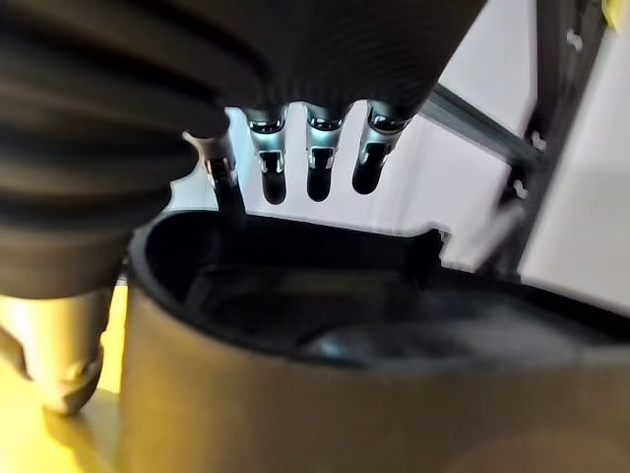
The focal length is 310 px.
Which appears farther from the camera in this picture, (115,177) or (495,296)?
(495,296)

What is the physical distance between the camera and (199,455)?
75 mm

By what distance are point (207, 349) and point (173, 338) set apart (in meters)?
0.010

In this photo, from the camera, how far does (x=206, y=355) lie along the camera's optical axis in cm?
7.2

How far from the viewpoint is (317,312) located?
181 mm

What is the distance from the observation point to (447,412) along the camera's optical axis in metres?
0.070

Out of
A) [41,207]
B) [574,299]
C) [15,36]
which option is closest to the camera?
[15,36]

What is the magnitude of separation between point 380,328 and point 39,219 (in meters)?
0.160

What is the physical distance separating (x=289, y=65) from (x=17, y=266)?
81 millimetres

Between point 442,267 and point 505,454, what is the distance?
0.558 feet

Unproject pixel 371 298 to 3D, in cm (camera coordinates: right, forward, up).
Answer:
(4.6, 20.1, -3.0)

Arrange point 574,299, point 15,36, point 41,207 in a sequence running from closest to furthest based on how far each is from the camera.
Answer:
point 15,36 < point 41,207 < point 574,299

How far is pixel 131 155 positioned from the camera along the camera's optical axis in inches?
2.53

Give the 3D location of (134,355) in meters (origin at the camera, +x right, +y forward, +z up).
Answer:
(-0.045, 0.084, -0.028)

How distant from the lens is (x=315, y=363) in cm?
6.8

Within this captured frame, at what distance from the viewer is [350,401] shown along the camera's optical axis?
0.223 ft

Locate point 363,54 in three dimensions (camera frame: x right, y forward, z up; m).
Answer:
(0.014, 0.066, 0.042)

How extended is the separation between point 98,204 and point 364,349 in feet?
0.441

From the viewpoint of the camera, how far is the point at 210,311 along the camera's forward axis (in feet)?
0.531

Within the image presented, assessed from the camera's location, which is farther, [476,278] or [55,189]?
[476,278]

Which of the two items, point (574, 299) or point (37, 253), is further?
point (574, 299)

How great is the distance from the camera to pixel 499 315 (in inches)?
7.94

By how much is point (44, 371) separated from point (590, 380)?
171mm
